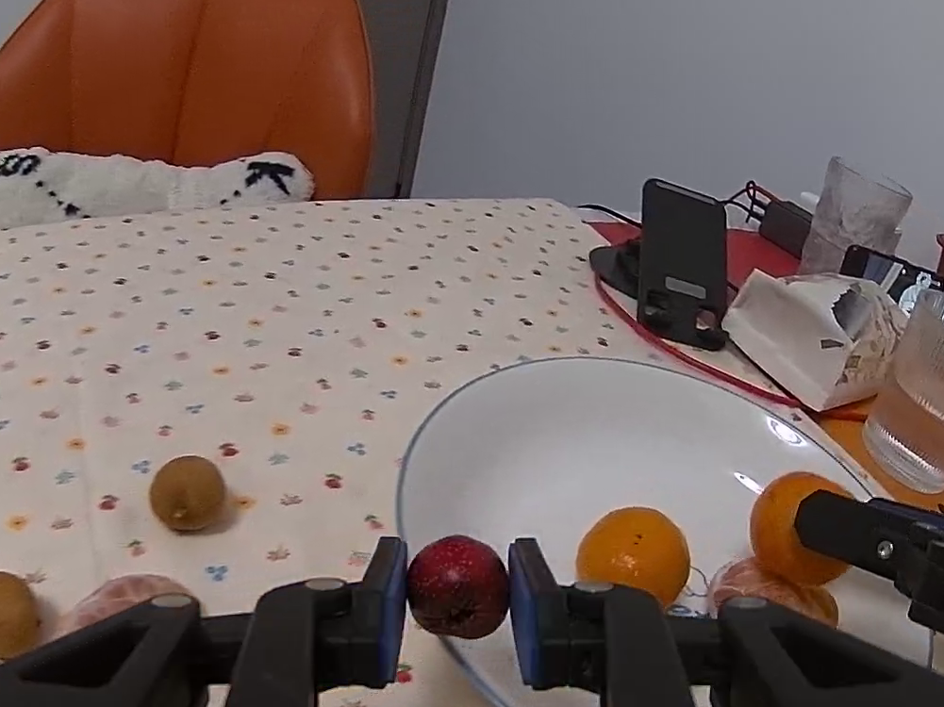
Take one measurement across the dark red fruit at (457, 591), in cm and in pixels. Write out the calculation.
True size ≈ 2.1 cm
Endpoints: (457, 535), (457, 637)
Apparent size = 637 - 535 = 102 px
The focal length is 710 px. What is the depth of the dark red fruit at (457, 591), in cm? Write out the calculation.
Depth = focal length * true size / apparent size = 710 * 2.1 / 102 = 14.6 cm
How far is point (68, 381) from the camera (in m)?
0.287
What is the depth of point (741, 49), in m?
0.917
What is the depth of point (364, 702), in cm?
19.9
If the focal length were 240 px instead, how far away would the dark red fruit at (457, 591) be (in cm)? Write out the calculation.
Depth = focal length * true size / apparent size = 240 * 2.1 / 102 = 4.9 cm
